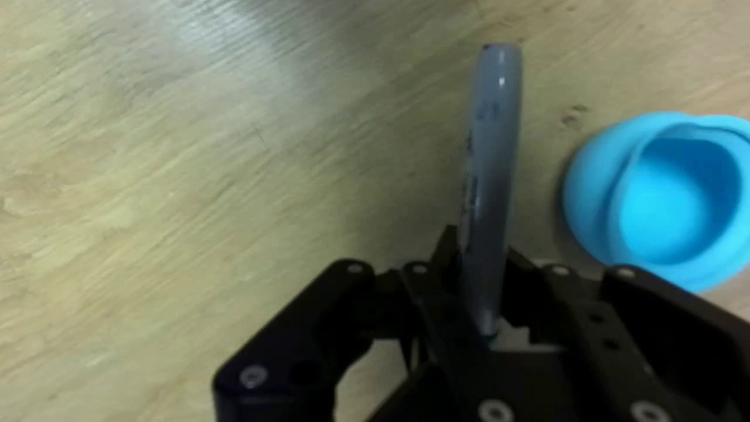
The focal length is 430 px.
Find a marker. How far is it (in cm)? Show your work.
Location: (493, 147)
Edges: (464, 189), (510, 194)
Span in pixels = √((510 − 464)² + (194 − 189)²) = 46 px
Real span ≈ 1.3 cm
Distance from the camera = focal length × real span ÷ span in pixels = 430 × 1.3 ÷ 46 = 12.2 cm
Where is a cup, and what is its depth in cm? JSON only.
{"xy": [591, 193], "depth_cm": 25.0}
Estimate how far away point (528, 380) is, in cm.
8.7
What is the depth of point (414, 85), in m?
0.263
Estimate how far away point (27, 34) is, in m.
0.231
